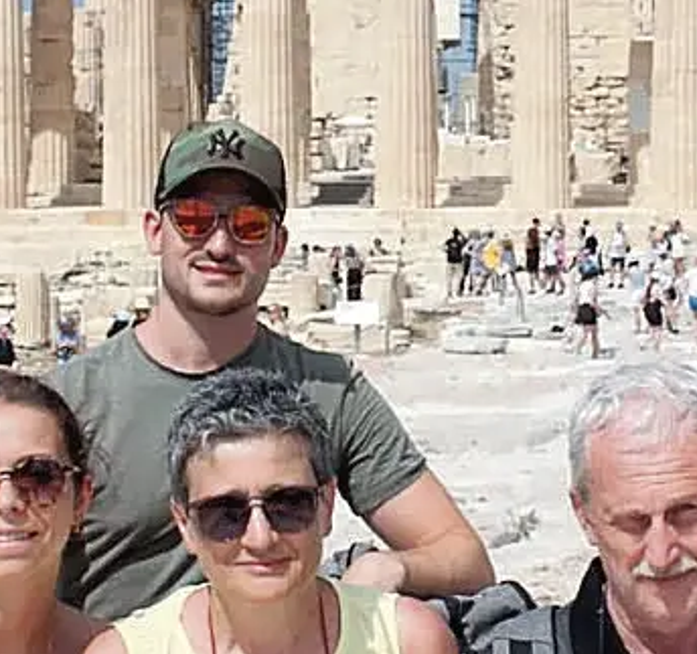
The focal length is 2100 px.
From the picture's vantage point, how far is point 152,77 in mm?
41822

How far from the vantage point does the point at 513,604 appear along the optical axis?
4.94 meters

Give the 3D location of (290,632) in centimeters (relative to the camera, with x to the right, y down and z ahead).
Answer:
(-12, 64, 445)

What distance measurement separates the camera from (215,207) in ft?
17.4

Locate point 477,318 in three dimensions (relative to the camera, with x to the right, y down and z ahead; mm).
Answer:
(1844, -116, 30013)

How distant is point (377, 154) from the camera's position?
41706 millimetres

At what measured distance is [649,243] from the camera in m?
37.1

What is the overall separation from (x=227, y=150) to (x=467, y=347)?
21050 mm

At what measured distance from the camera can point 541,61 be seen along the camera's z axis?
41.1 meters

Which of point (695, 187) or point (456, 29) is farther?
point (456, 29)

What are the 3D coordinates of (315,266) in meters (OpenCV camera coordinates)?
(-0.54, -1.00, 34.45)

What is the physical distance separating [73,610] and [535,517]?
36.1 ft

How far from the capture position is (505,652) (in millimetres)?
4190

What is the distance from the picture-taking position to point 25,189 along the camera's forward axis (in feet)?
143

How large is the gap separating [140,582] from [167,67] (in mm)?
41036

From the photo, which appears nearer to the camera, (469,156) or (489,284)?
(489,284)

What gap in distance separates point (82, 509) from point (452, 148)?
46.3 metres

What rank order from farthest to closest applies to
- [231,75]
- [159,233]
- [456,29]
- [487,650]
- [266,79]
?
[456,29] → [231,75] → [266,79] → [159,233] → [487,650]

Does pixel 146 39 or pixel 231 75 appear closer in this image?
pixel 146 39

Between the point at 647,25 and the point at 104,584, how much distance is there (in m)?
48.6

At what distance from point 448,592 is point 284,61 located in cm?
3700

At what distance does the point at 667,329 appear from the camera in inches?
1083

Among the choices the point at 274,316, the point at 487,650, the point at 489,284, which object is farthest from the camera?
the point at 489,284
